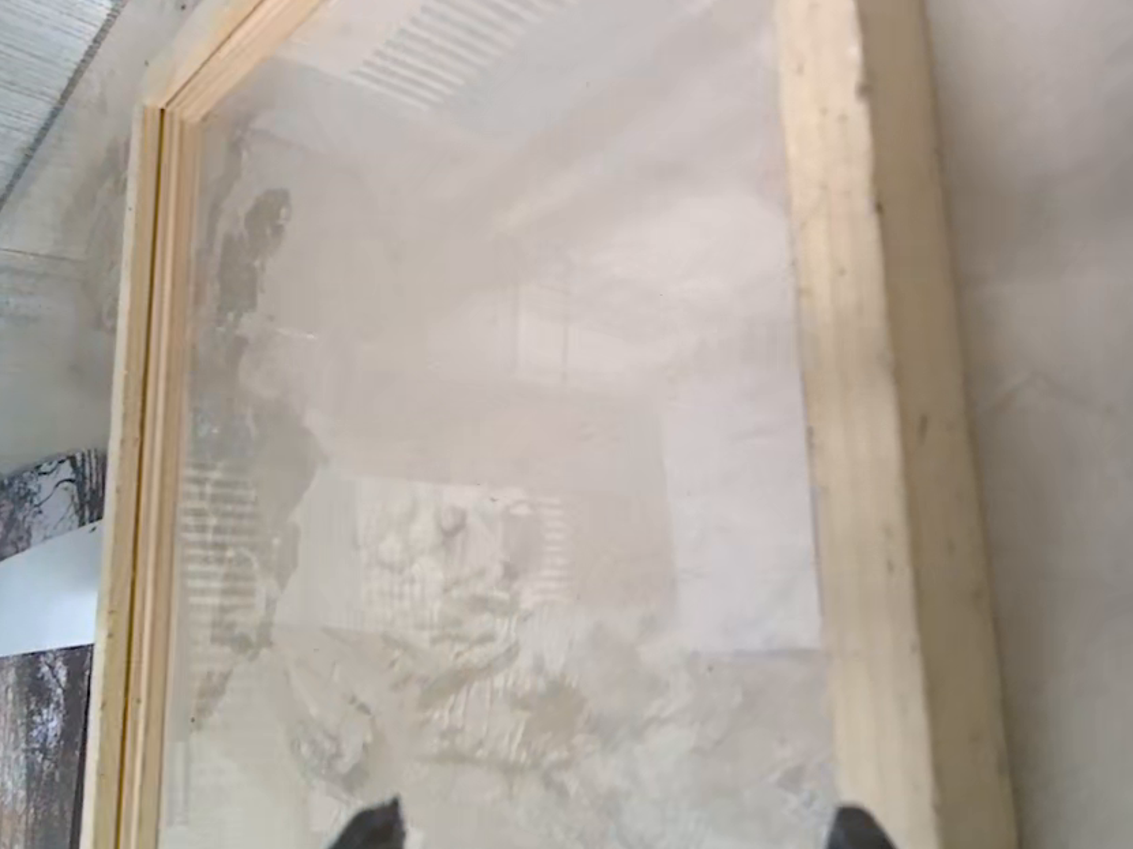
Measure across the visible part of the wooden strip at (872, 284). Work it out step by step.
Real size ≈ 2.2 cm
Edges: (799, 293), (951, 276)
Size in pixels = √((951 − 799)² + (293 − 276)²) = 153 px
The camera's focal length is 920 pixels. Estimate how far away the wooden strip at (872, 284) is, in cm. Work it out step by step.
Depth = focal length × real size ÷ size in pixels = 920 × 2.2 ÷ 153 = 13.2 cm
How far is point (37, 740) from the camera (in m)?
0.45
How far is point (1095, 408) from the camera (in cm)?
11.9
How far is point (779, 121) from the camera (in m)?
0.16
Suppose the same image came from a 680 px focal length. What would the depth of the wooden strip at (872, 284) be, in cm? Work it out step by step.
Depth = focal length × real size ÷ size in pixels = 680 × 2.2 ÷ 153 = 9.8 cm
